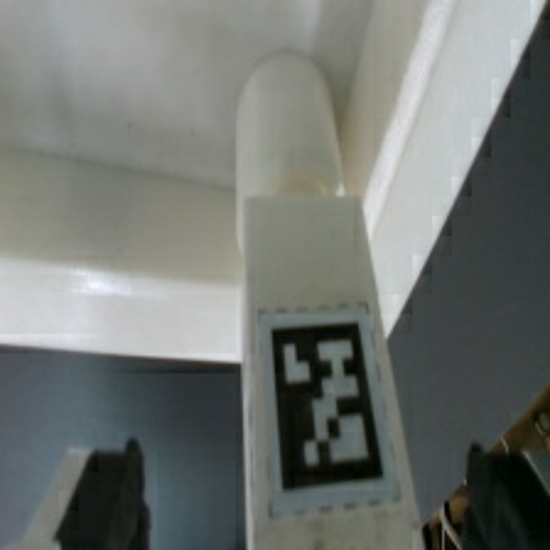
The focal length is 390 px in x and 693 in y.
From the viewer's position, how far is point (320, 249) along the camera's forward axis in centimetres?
9.4

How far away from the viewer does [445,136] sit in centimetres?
10.3

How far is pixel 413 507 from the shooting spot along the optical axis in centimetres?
7.4

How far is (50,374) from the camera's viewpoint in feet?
0.636

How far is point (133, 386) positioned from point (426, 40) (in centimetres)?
17.3

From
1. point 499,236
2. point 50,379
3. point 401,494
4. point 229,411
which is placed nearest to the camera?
point 401,494

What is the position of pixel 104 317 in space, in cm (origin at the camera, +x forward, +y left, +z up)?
(12.7, 5.7, -0.9)

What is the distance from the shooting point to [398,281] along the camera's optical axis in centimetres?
13.1

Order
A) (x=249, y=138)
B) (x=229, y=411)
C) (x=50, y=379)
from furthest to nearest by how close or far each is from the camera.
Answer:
(x=229, y=411) → (x=50, y=379) → (x=249, y=138)

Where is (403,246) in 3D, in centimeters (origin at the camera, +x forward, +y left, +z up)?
(12.3, -4.0, 0.4)

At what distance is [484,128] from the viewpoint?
103 mm

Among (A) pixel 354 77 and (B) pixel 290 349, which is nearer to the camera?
(B) pixel 290 349

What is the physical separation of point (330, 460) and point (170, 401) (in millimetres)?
159

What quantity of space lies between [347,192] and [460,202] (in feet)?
0.216

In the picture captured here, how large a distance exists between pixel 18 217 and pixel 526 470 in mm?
137

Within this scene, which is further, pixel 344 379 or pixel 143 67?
pixel 143 67

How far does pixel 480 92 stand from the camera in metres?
0.098

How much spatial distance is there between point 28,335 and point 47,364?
7.0cm

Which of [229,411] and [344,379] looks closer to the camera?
[344,379]

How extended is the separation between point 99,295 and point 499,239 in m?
0.165

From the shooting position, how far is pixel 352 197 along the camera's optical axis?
0.332 feet

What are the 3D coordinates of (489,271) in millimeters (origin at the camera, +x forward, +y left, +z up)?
(185, -100, 0)

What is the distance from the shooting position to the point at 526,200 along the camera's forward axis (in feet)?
0.540
